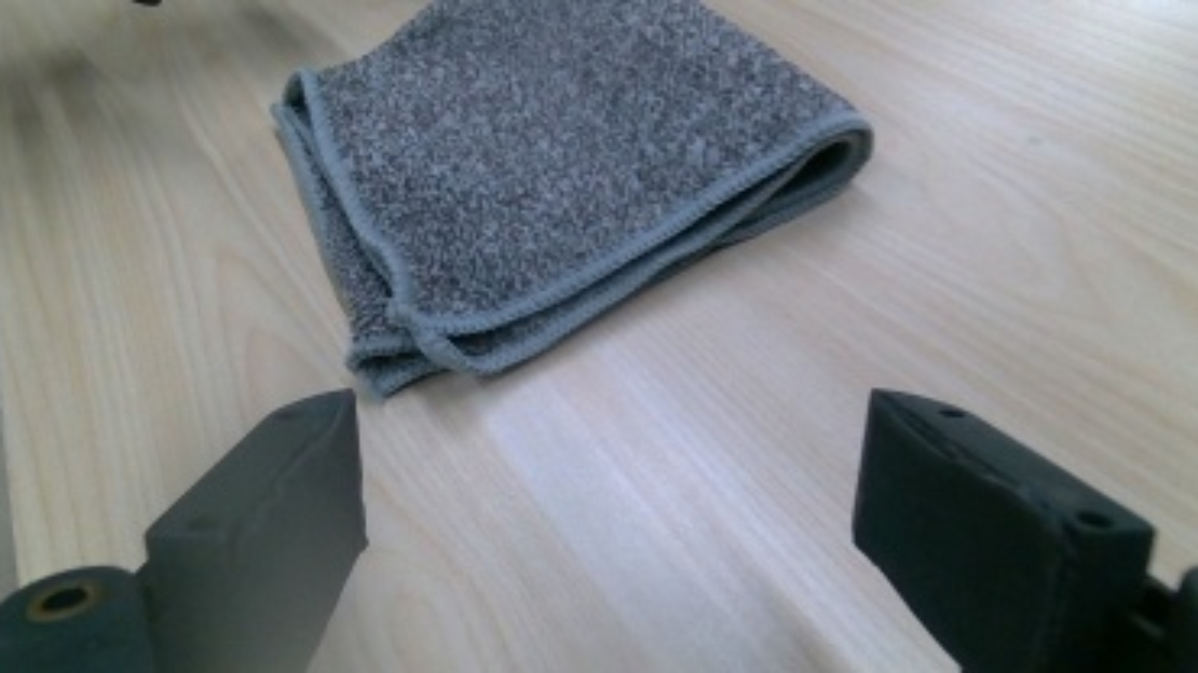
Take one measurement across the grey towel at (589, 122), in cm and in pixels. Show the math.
Real size ≈ 13.3 cm
Edge pixels: (328, 260), (749, 39)
Size in pixels = √((749 − 328)² + (260 − 39)²) = 475 px
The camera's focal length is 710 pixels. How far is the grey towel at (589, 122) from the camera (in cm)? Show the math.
Distance = focal length × real size / size in pixels = 710 × 13.3 / 475 = 19.9 cm
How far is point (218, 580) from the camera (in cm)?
6.4
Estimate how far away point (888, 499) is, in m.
0.09
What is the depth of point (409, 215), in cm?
19.5
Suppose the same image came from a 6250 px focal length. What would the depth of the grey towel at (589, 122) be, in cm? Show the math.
Distance = focal length × real size / size in pixels = 6250 × 13.3 / 475 = 175.0 cm
